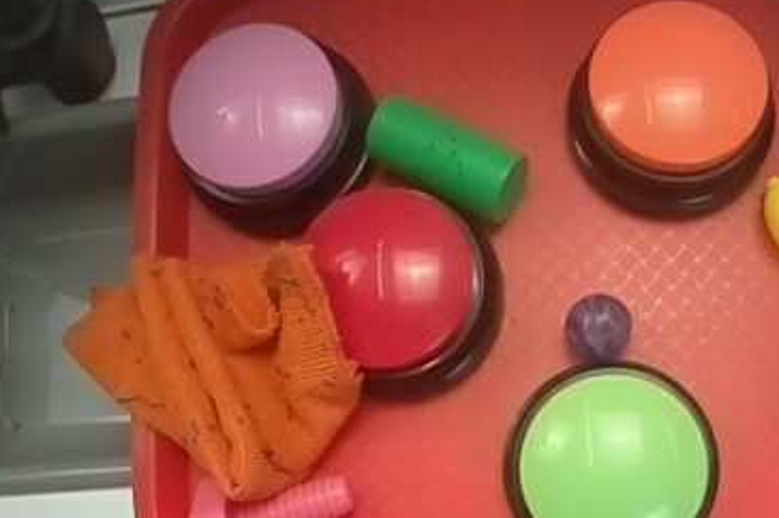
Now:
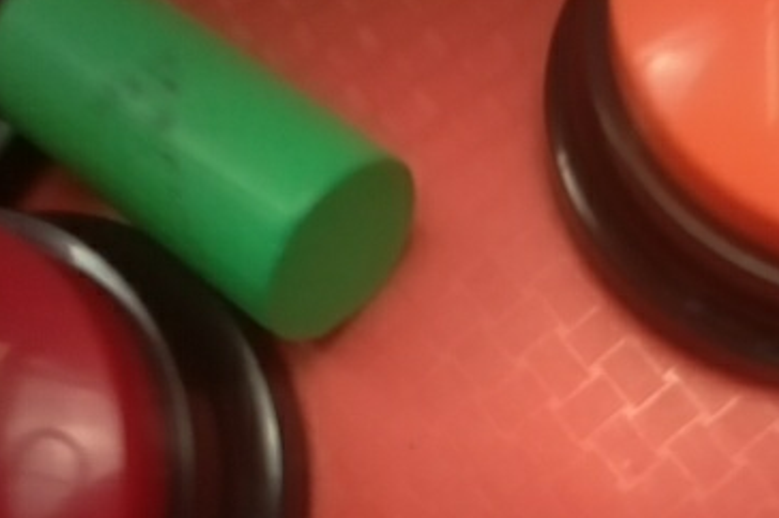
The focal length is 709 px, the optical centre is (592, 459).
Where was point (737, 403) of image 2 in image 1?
[652, 228]
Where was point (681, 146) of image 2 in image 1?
[618, 141]
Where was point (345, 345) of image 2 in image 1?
[508, 227]
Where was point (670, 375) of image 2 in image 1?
[627, 222]
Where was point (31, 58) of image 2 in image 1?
[393, 133]
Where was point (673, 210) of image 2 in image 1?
[619, 161]
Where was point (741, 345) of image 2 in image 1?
[649, 204]
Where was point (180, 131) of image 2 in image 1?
[460, 155]
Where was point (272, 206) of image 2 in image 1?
[496, 175]
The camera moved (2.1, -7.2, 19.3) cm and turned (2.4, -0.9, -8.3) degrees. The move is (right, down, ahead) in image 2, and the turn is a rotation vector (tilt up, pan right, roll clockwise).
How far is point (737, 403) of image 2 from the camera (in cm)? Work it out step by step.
Match in image 1: (652, 228)
Lens distortion: small
Without the rotation = (652, 228) rotated by (-2.4, 0.9, 8.3) degrees = (693, 272)
Parallax in y = 272 - 403 = -131 px
Pixels from centre = 272 - 459 = -187 px
Depth = (focal length × move down - pixels from centre × move ahead) / parallax = (709 × (-7.2) - (-187) × 19.3) / (-131) = (-5104.8 - (-3609.1)) / (-131) = -1495.7 / (-131) = 11.4 cm
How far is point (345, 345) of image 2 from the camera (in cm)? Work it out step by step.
Match in image 1: (508, 227)
Lens distortion: small
Without the rotation = (508, 227) rotated by (-2.4, 0.9, 8.3) degrees = (552, 251)
Parallax in x = 552 - 345 = 207 px
Pixels from centre = 552 - 592 = -40 px
Depth = (focal length × move right - pixels from centre × move ahead) / parallax = (709 × 2.1 - (-40) × 19.3) / 207 = (1488.9 - (-772)) / 207 = 2260.9 / 207 = 10.9 cm
